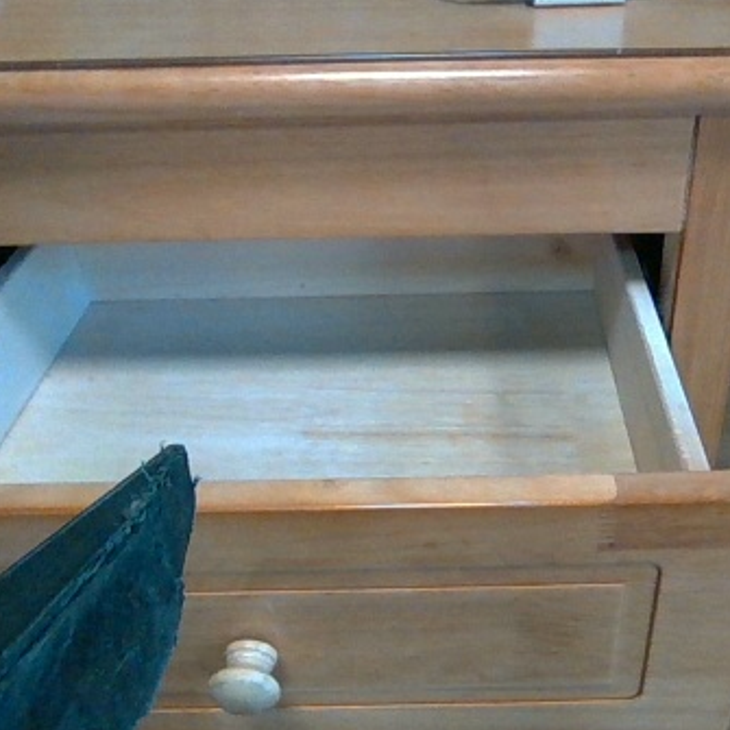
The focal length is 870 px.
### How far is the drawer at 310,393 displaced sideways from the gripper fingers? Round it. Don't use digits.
Left by ten centimetres.

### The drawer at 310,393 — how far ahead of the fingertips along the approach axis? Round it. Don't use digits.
Thirty-one centimetres.

